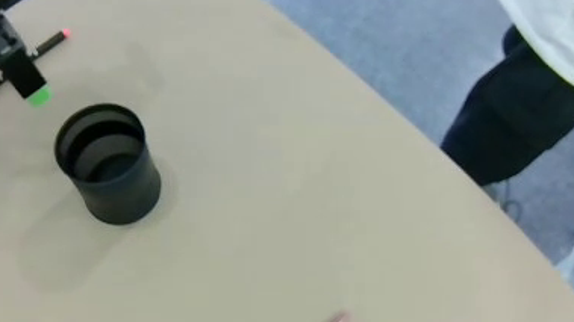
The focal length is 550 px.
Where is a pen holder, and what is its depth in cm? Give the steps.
Position in the image: (99, 145)
Edge pixels: (78, 111), (146, 212)
Apparent size = √((146 - 78)² + (212 - 111)²) = 122 px
Real size ≈ 11.7 cm
Distance from the camera = focal length · real size / apparent size = 550 · 11.7 / 122 = 52.7 cm
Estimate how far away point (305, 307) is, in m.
0.51
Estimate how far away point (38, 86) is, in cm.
49.0
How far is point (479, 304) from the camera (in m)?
0.49
